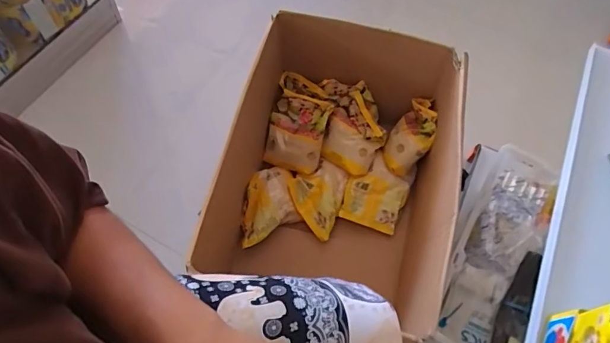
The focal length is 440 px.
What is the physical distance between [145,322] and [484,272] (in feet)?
2.440

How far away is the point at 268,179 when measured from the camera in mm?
1101

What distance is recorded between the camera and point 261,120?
1.113m

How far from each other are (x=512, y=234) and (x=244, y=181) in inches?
24.51

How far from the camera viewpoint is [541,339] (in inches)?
22.84

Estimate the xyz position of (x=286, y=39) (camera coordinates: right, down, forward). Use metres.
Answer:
(-0.044, -0.313, 1.004)

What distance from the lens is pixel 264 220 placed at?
1.060 metres

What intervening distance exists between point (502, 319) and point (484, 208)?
23.8 cm

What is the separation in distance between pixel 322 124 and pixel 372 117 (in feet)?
0.444

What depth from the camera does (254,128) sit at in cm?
109.7

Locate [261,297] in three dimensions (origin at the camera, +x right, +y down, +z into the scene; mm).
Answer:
(-51, 143, 526)

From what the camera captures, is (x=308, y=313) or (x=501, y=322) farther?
(x=501, y=322)

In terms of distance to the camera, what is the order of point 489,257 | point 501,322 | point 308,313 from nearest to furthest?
point 308,313 < point 501,322 < point 489,257

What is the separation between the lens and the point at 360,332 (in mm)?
530

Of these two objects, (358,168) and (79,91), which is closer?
(358,168)

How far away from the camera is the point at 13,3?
1190 mm

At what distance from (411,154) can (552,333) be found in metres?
0.547

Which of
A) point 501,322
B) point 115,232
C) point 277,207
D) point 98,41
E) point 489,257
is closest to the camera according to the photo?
point 115,232

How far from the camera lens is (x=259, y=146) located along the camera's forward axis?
3.698 feet

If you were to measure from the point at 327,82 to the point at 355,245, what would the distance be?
1.334ft

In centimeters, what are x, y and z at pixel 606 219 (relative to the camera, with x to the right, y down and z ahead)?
(44.5, 6.7, 66.7)

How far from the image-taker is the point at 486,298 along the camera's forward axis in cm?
89.2

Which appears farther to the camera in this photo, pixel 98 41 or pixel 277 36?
pixel 98 41
